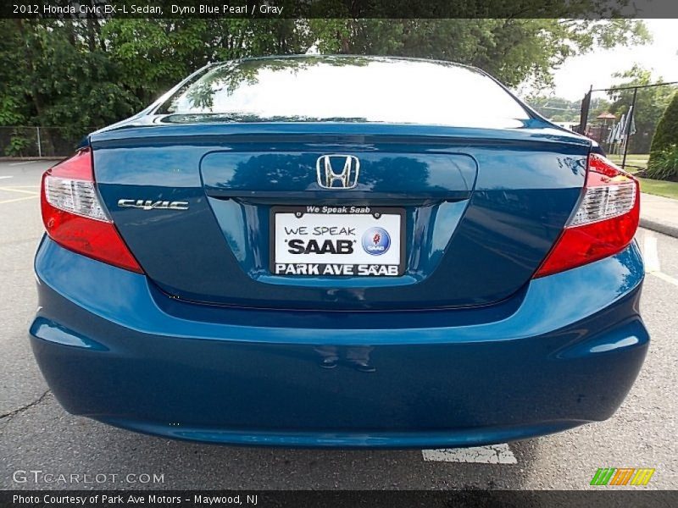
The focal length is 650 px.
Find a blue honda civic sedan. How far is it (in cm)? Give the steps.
Location: (339, 263)
Endpoints: (38, 259), (640, 267)
Size in the image = sqrt((640 - 38)**2 + (267 - 259)**2) = 602 px
Real size ~ 151.7 cm
Distance from the camera = focal length * real size / size in the image = 650 * 151.7 / 602 = 163.8 cm
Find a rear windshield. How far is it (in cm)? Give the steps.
Location: (344, 92)
Endpoints: (176, 92), (525, 110)
Size in the image = sqrt((525 - 176)**2 + (110 - 92)**2) = 349 px
Real size ~ 118.3 cm
Distance from the camera = focal length * real size / size in the image = 650 * 118.3 / 349 = 220.3 cm
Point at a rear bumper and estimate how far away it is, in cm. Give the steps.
Location: (340, 405)
Endpoints: (35, 354), (641, 362)
Size in the image = sqrt((641 - 35)**2 + (362 - 354)**2) = 606 px
Real size ~ 152.6 cm
Distance from the camera = focal length * real size / size in the image = 650 * 152.6 / 606 = 163.7 cm
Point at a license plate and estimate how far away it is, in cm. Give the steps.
Location: (336, 241)
Endpoints: (270, 240), (404, 243)
Size in the image = sqrt((404 - 270)**2 + (243 - 240)**2) = 134 px
Real size ~ 33.4 cm
Distance from the camera = focal length * real size / size in the image = 650 * 33.4 / 134 = 162.0 cm
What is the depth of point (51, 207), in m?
1.75
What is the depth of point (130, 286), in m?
1.66
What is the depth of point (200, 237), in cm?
163.7
